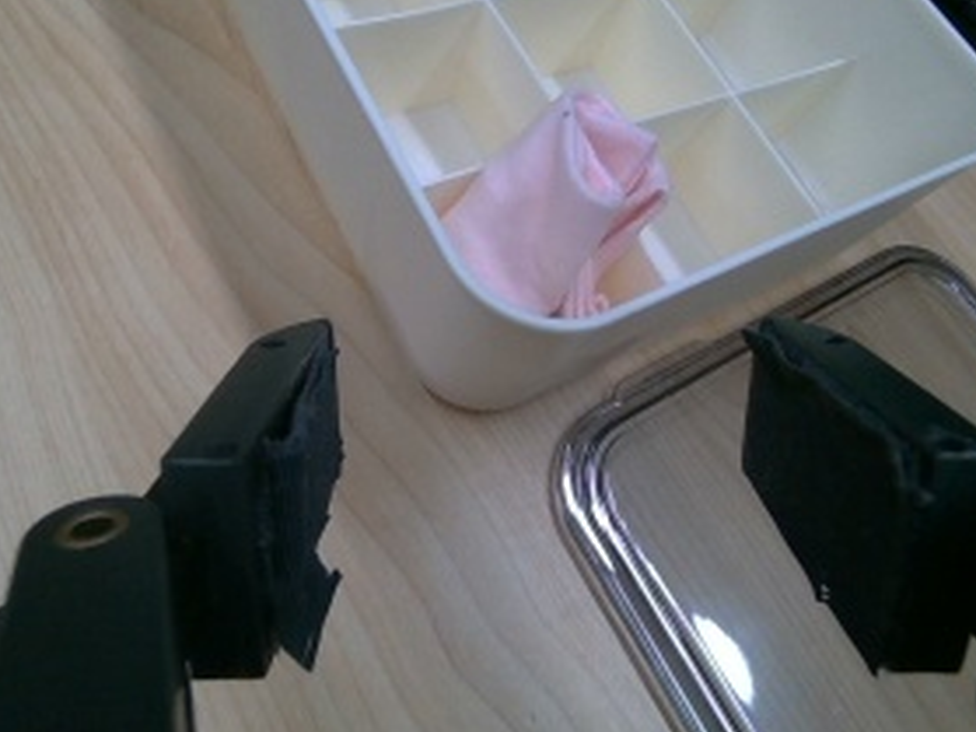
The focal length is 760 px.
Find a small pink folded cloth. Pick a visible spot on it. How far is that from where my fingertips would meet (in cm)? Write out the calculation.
Where the fingertips would meet: at (538, 362), depth: about 11.2 cm
Small pink folded cloth: at (561, 204), depth: about 19.1 cm
Ahead = object depth - fingertip depth = 19.1 - 11.2 = 7.9 cm
Right of the fingertips: about 1.2 cm
Down from the fingertips: about -3.5 cm
Straight-line distance = sqrt(ahead^2 + right^2 + down^2) = sqrt(7.9^2 + 1.2^2 + (-3.5)^2) = 8.7 cm
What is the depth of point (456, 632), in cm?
20.3
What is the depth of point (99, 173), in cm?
23.4
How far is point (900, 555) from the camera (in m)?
0.068
